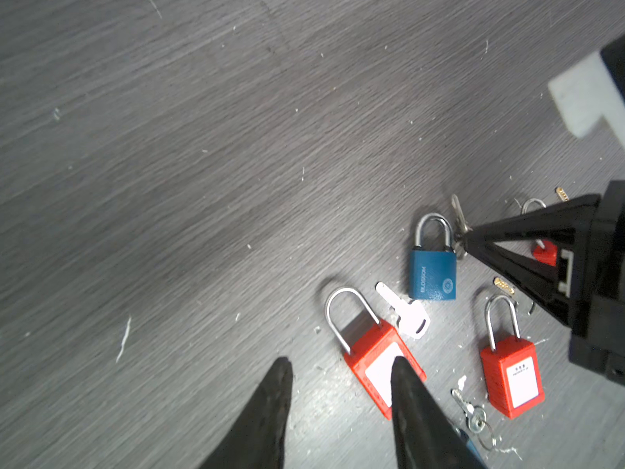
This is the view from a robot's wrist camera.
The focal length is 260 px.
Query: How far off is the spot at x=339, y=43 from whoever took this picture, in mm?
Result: 190 mm.
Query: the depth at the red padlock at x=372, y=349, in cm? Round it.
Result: Depth: 17 cm.
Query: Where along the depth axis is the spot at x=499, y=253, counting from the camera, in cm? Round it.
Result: I'd estimate 18 cm.
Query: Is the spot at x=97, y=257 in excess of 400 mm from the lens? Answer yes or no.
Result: no
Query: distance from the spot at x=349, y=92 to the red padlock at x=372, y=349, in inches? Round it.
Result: Just about 7 in.
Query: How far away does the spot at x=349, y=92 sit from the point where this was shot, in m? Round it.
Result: 0.19 m.
